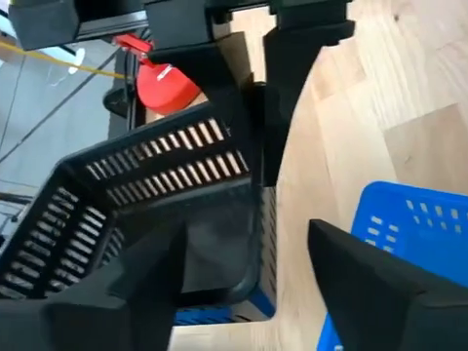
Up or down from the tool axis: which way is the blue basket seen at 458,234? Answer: Down.
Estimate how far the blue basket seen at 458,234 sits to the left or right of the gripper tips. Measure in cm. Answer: Right 12.8cm.
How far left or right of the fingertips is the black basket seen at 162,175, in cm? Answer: Left 5.1cm.
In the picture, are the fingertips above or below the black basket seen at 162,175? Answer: Below.
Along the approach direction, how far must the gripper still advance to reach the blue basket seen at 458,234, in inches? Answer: 2.6in.
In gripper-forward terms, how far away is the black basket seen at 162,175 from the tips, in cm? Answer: 10.7cm.
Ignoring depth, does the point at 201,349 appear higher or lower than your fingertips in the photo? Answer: Lower.
